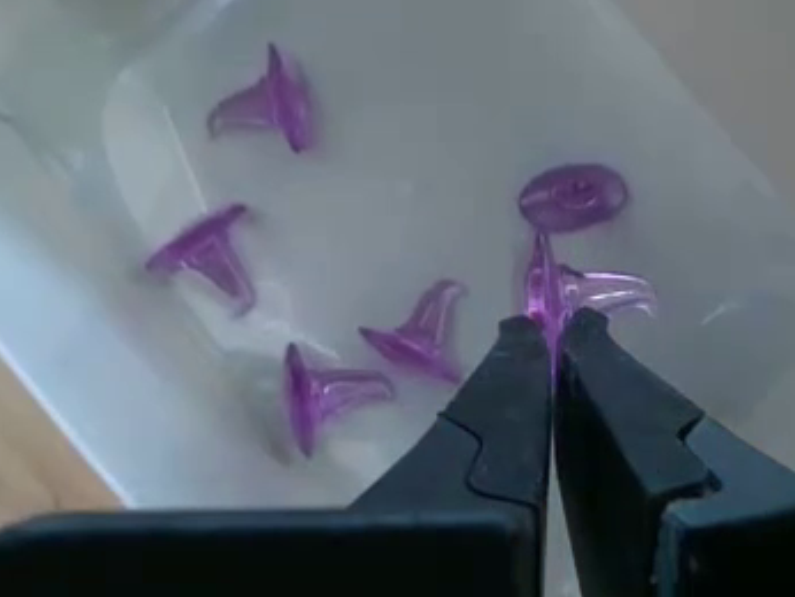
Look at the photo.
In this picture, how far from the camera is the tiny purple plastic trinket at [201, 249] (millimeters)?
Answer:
Around 167 millimeters
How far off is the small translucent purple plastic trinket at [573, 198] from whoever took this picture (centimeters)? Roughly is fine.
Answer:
Around 17 centimeters
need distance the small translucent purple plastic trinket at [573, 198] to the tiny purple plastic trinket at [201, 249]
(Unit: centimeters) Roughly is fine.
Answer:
Around 8 centimeters
